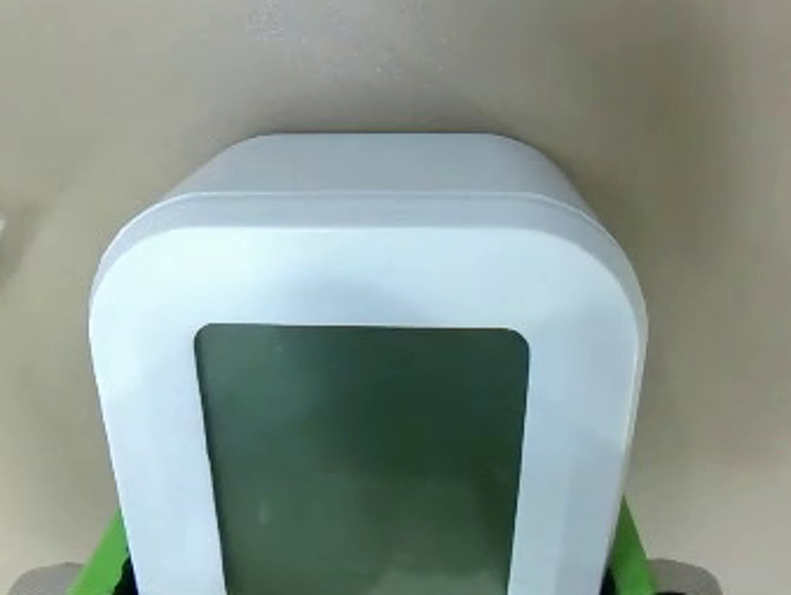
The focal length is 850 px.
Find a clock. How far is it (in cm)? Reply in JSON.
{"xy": [368, 371], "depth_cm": 9.1}
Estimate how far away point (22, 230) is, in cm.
15.7
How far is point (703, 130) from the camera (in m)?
0.13
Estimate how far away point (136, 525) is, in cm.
10.3
